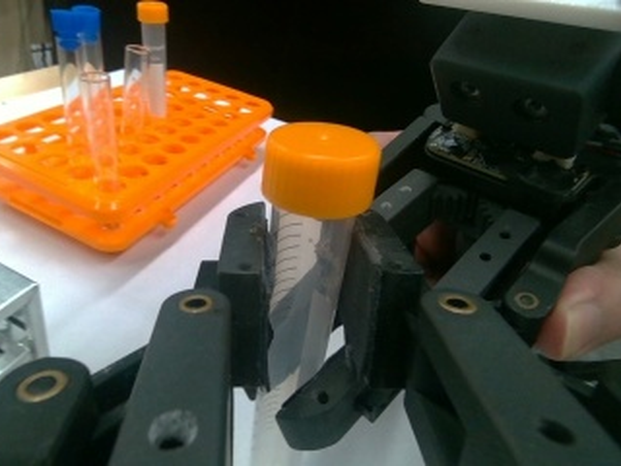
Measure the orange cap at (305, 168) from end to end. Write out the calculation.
Physical size ≈ 2.1 cm
Edges: (264, 163), (375, 177)
Size in the image = √((375 − 264)² + (177 − 163)²) = 112 px
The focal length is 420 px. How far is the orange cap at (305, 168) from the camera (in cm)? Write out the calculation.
Depth = focal length × physical size / size in the image = 420 × 2.1 / 112 = 7.9 cm
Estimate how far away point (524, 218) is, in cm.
11.9
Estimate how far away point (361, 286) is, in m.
0.083
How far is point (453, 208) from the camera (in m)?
0.139
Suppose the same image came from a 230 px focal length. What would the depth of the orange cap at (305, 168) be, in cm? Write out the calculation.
Depth = focal length × physical size / size in the image = 230 × 2.1 / 112 = 4.3 cm
